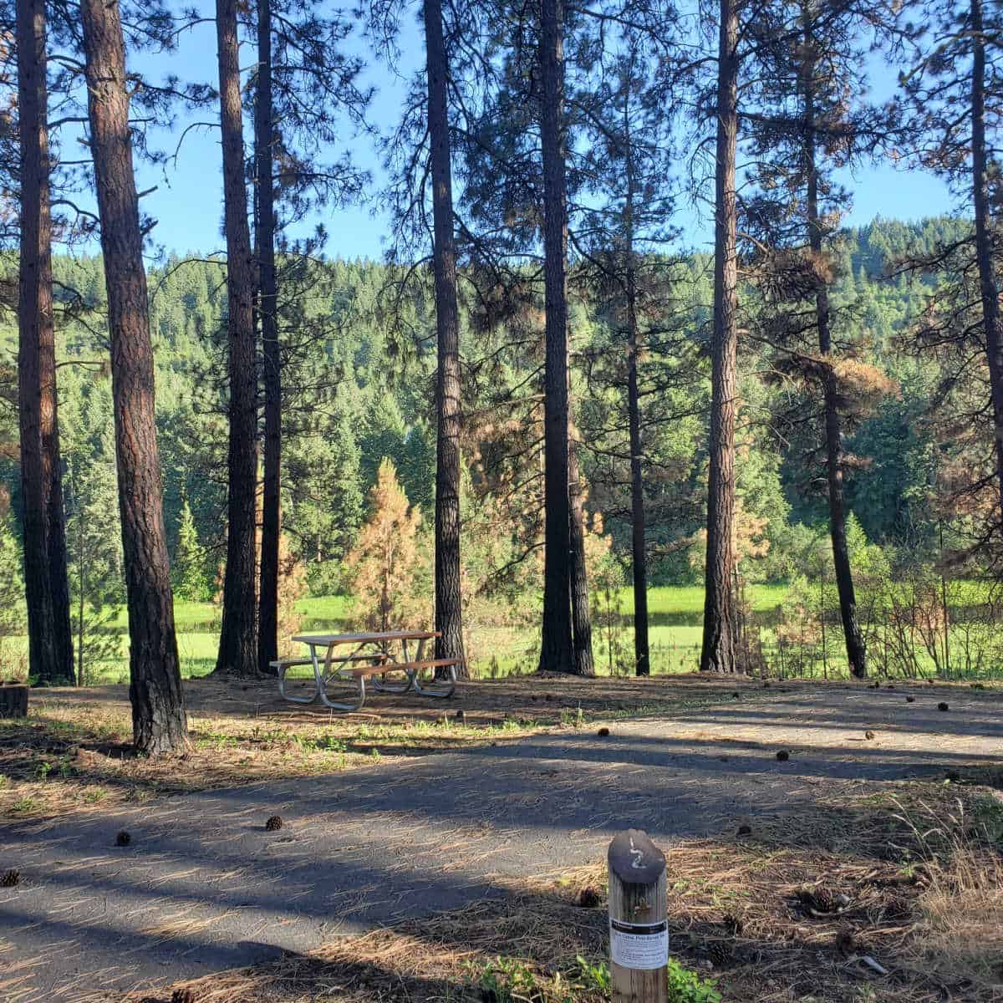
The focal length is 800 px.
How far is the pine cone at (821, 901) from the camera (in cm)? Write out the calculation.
Edges: (797, 904), (838, 900)
Physical span ≈ 16.2 cm
Apparent span = √((838 - 797)² + (904 - 900)²) = 41 px
Distance = focal length · physical span / apparent span = 800 · 16.2 / 41 = 316.1 cm
